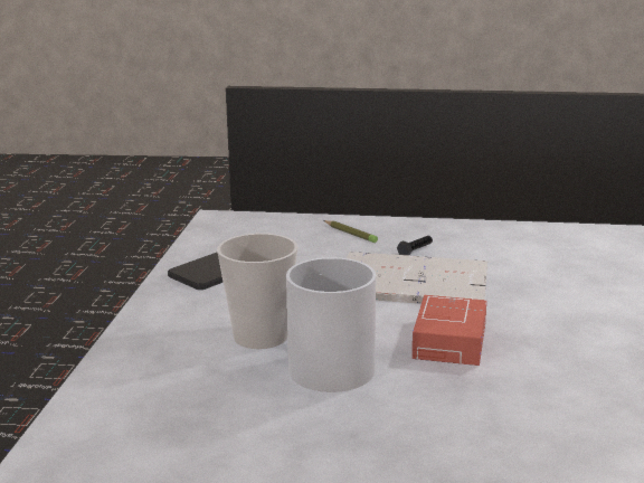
Q: Out of the box @ (450, 330) and the bolt @ (413, 245), which is closer in? Answer in a sentence.
A: Of the two, the box @ (450, 330) and the bolt @ (413, 245), the one nearest the camera is the box.
Q: Out of the point at (231, 142) and the mug @ (331, 323), which is closer in? Answer in a sentence.
A: Of the two, the point at (231, 142) and the mug @ (331, 323), the one nearest the camera is the mug @ (331, 323).
Q: Out of the point at (259, 187) and the point at (312, 389), which is closer in? Answer in a sentence.
A: Of the two, the point at (259, 187) and the point at (312, 389), the one nearest the camera is the point at (312, 389).
Q: Out of the cup @ (257, 286) and the point at (145, 268), which is closer in? Answer in a sentence.
A: Of the two, the cup @ (257, 286) and the point at (145, 268), the one nearest the camera is the cup @ (257, 286).
Q: Out of the point at (293, 263) and the point at (9, 463), which is closer in? Answer in a sentence.
A: Of the two, the point at (293, 263) and the point at (9, 463), the one nearest the camera is the point at (9, 463).
Q: How far does the point at (514, 427) lie from the point of view of this shot? (Unit: cm) No need to be exact. Answer in a sentence.
A: Looking through the camera, the point at (514, 427) is about 79 cm away.
Q: Estimate the real-world distance between the mug @ (331, 323) and the cup @ (257, 286). (Unit: cm) No need to be exact. Answer in a sentence.
A: The direct distance between the mug @ (331, 323) and the cup @ (257, 286) works out to 11 cm.
